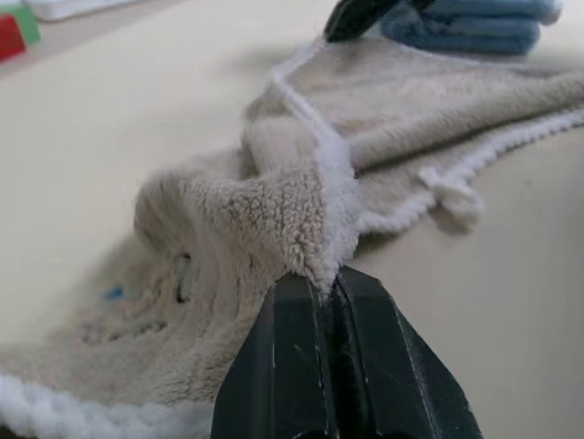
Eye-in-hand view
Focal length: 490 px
Query: In this picture, how far from the camera is the spot at 14,424?
A) 19.8 cm
B) 9.8 cm
Result: B)
Query: Work out how far the spot at 363,30 is from the camera's viewpoint.
A) 185.2 cm
B) 19.7 cm
C) 87.7 cm
D) 41.5 cm
Result: D)
Query: The spot at 74,430 nearer to the lens than the spot at 412,84?
A) No
B) Yes
Result: B)
Query: Which is at less depth: the spot at 380,93 or the spot at 301,50?
A) the spot at 301,50
B) the spot at 380,93
Result: B)
Query: Find the real distance, not the image one, between the spot at 301,50 and the spot at 363,30.
A) 5.6 cm
B) 11.7 cm
Result: A)
Query: Determine whether the spot at 280,382 is positioned at a distance of less than 3.4 cm from the camera.
A) No
B) Yes
Result: A)
